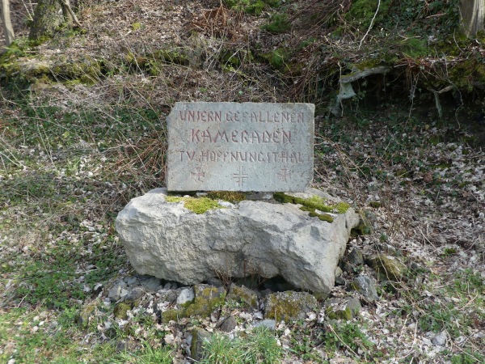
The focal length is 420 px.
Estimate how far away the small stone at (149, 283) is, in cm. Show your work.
Endpoints: (141, 283), (160, 283)
True span ≈ 19.2 cm
Span in pixels = 160 − 141 = 19 px
Depth = focal length × true span / span in pixels = 420 × 19.2 / 19 = 424.4 cm
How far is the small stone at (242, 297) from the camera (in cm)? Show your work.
Endpoints: (228, 290), (258, 303)
True span ≈ 30.0 cm
Span in pixels = √((258 − 228)² + (303 − 290)²) = 33 px
Depth = focal length × true span / span in pixels = 420 × 30.0 / 33 = 381.8 cm
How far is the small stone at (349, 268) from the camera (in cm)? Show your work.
Endpoints: (339, 265), (356, 271)
True span ≈ 18.6 cm
Span in pixels = √((356 − 339)² + (271 − 265)²) = 18 px
Depth = focal length × true span / span in pixels = 420 × 18.6 / 18 = 434.0 cm
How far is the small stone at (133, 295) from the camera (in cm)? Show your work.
Endpoints: (124, 302), (142, 288)
True span ≈ 21.8 cm
Span in pixels = √((142 − 124)² + (302 − 288)²) = 23 px
Depth = focal length × true span / span in pixels = 420 × 21.8 / 23 = 398.1 cm
